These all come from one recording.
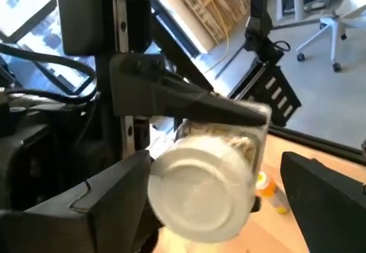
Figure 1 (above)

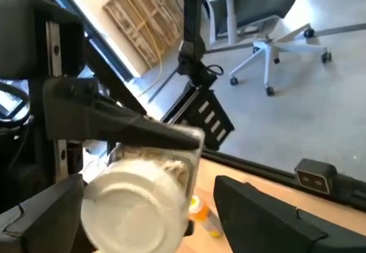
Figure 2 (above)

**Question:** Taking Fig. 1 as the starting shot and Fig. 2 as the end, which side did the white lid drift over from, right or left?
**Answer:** Right.

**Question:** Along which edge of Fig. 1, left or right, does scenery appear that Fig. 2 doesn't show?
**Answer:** Left.

